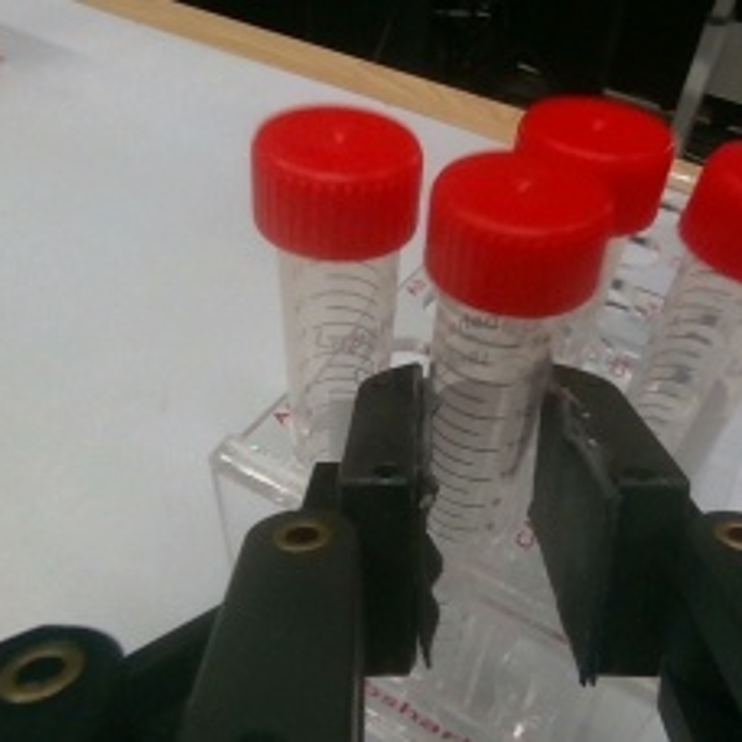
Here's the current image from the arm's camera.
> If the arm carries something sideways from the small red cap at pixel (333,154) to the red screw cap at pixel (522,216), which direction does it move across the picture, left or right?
right
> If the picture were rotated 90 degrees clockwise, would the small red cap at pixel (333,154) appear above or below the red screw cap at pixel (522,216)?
above
